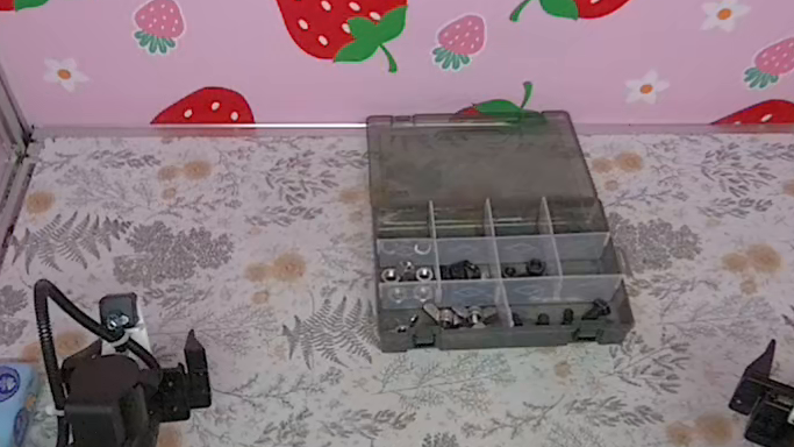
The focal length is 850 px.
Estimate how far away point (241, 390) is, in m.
0.982
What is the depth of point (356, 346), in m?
1.016
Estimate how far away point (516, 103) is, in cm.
124.0
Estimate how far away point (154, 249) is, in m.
1.104
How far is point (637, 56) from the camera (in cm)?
117.8
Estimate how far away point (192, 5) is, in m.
1.111
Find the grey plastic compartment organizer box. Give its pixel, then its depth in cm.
(494, 229), 115.2 cm
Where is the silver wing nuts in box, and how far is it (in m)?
(452, 316), 1.023 m
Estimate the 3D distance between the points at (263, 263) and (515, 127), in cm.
43.6
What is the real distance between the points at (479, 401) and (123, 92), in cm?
66.3
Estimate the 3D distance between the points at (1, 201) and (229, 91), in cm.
36.0
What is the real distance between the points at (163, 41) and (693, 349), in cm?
79.0
